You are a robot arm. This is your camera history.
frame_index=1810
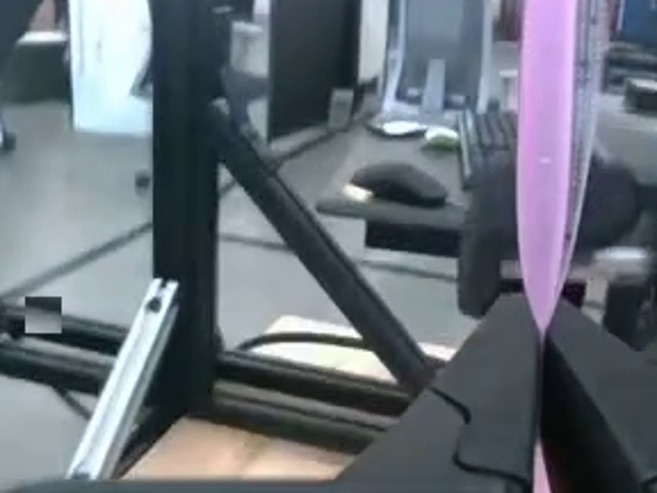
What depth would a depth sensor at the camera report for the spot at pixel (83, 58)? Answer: 411.5 cm
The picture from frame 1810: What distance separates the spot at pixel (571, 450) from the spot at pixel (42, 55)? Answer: 451.4 cm
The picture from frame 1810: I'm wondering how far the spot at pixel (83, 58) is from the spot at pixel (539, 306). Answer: 433.5 cm
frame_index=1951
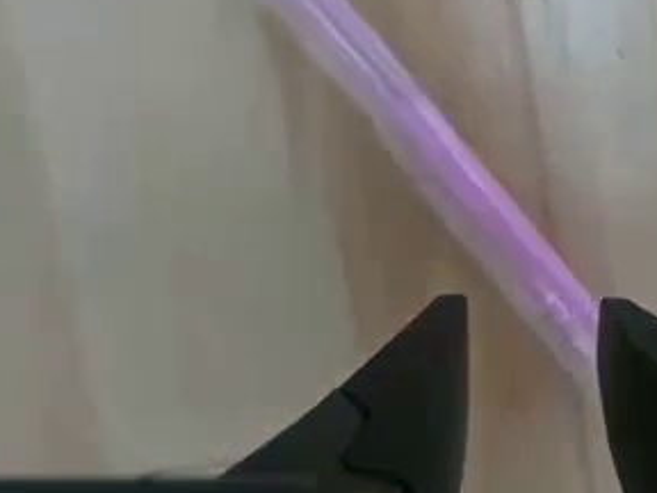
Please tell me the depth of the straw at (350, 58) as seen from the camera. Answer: 12.2 cm
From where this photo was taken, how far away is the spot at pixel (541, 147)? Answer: 12.0 cm
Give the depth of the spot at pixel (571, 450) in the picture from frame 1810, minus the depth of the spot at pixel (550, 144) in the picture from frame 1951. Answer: -4.1 cm
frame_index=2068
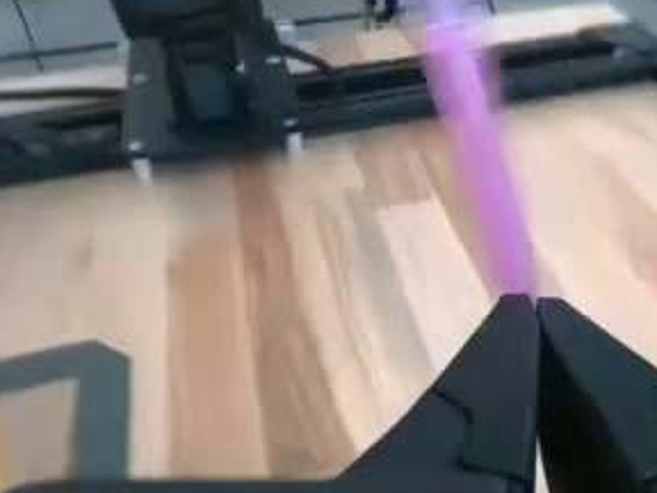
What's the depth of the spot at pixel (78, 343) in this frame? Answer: 42.9 cm
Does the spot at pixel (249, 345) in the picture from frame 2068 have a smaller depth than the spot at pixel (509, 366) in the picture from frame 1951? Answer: no
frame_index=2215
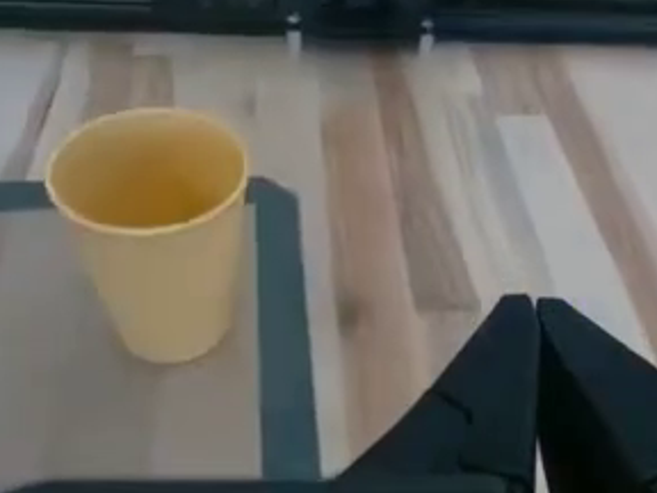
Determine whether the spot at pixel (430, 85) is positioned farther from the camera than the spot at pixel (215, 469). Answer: yes
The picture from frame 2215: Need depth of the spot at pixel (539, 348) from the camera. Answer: 8.5 cm
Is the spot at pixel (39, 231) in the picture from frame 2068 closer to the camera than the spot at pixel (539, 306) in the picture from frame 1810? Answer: no
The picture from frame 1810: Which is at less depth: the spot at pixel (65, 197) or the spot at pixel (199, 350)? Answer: the spot at pixel (199, 350)
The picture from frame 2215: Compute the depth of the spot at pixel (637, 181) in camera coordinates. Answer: 49.6 cm
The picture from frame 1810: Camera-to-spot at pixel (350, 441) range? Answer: 52.5 cm
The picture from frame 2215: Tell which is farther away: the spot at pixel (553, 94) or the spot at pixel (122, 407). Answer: the spot at pixel (553, 94)
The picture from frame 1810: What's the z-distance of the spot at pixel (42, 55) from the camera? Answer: 420.2 cm
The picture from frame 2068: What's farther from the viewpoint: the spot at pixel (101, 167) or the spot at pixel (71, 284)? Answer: the spot at pixel (101, 167)
